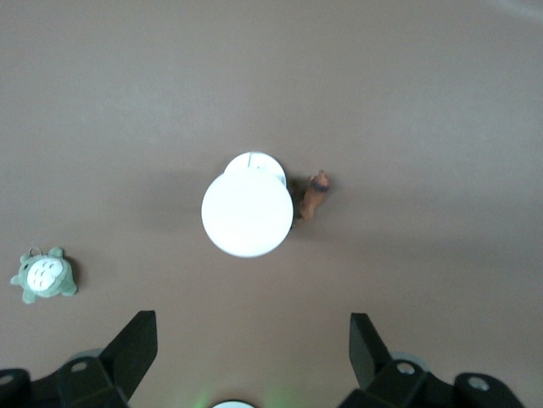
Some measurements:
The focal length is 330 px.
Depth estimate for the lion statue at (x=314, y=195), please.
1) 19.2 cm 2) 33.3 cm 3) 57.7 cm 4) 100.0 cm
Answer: 3)
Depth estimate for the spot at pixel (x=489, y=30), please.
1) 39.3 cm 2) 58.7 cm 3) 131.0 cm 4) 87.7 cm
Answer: 2)
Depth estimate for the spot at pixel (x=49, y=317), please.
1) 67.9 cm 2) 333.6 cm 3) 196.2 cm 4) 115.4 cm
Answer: 1)
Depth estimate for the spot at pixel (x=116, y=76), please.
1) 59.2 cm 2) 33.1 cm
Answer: 1)
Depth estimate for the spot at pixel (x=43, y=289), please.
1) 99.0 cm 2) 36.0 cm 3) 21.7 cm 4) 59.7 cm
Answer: 4)
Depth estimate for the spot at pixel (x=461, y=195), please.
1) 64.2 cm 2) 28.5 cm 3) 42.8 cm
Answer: 1)
